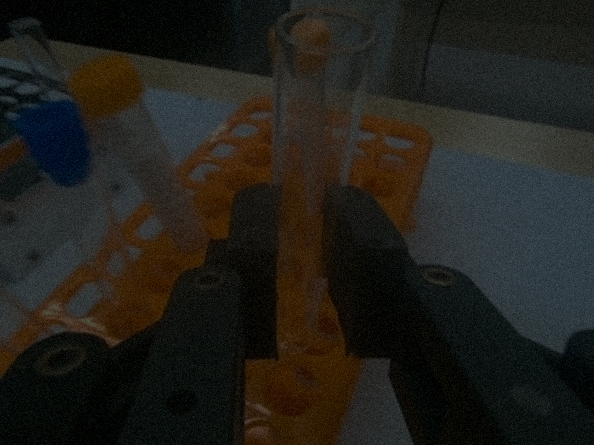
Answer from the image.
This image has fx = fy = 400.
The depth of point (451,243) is 24.6 cm.
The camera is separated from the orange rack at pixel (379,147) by 23.1 cm.
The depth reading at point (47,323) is 14.5 cm.
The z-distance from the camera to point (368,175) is 21.3 cm.
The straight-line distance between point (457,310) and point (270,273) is 3.3 cm.
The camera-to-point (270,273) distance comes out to 7.6 cm.
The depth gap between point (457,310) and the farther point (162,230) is 11.6 cm.
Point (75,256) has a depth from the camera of 23.6 cm.
